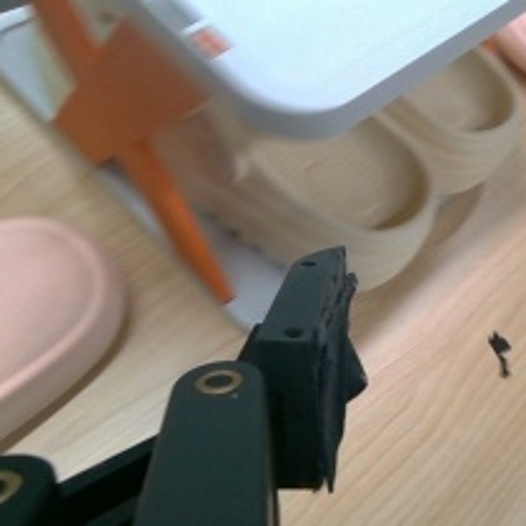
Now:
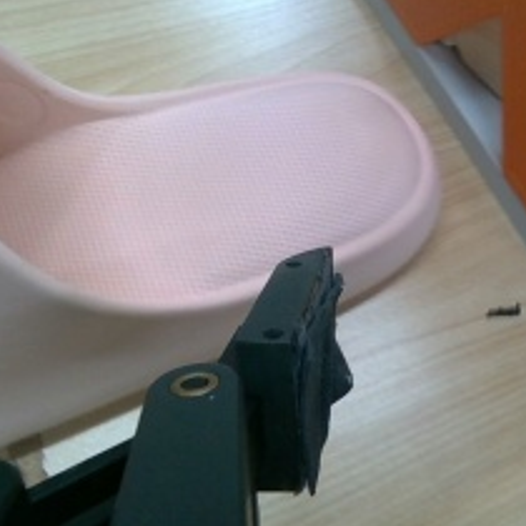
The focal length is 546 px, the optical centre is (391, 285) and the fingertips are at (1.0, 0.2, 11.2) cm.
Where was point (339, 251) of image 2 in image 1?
[43, 357]
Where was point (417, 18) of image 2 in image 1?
[91, 143]
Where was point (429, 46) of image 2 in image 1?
[104, 165]
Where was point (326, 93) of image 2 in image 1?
[3, 241]
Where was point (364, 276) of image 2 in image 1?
[72, 370]
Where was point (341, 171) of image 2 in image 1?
[26, 300]
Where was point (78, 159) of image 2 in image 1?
out of view
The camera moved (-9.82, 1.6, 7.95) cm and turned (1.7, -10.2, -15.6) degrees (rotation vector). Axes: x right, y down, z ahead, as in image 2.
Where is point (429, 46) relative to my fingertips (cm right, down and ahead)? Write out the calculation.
Match in image 1: (104, 165)
Lens distortion: small
Corrected for the turn = (104, 165) rotated by (-1.7, 10.2, 15.6) degrees = (255, 134)
Parallax in x = 255 - 429 = -174 px
Pixels from centre = 255 - 391 = -136 px
Depth = (focal length * move right - pixels from centre * move ahead) / parallax = (546 * (-9.82) - (-136) * 7.95) / (-174) = (-5361.72 - (-1081.2)) / (-174) = -4280.52 / (-174) = 24.6 cm
Right of the camera = (x - centre x) * depth / focal length = (429 - 391) * 24.6 / 546 = 1.7 cm
Down from the camera = (y - centre y) * depth / focal length = (46 - 285) * 24.6 / 546 = -10.8 cm
From the fingertips = (right, down, depth) - fingertips = (1.7, -10.8, 24.6) - (1.0, 0.2, 11.2) = (0.7, -11.0, 13.4) cm
Between the fingers? no
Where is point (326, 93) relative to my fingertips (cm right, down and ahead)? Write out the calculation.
Match in image 1: (3, 241)
Lens distortion: small
Corrected for the turn = (3, 241) rotated by (-1.7, 10.2, 15.6) degrees = (155, 181)
Parallax in x = 155 - 326 = -171 px
Pixels from centre = 155 - 391 = -236 px
Depth = (focal length * move right - pixels from centre * move ahead) / parallax = (546 * (-9.82) - (-236) * 7.95) / (-171) = (-5361.72 - (-1876.2)) / (-171) = -3485.52 / (-171) = 20.4 cm
Right of the camera = (x - centre x) * depth / focal length = (326 - 391) * 20.4 / 546 = -2.4 cm
Down from the camera = (y - centre y) * depth / focal length = (93 - 285) * 20.4 / 546 = -7.2 cm
From the fingertips = (right, down, depth) - fingertips = (-2.4, -7.2, 20.4) - (1.0, 0.2, 11.2) = (-3.4, -7.4, 9.2) cm
Between the fingers? no
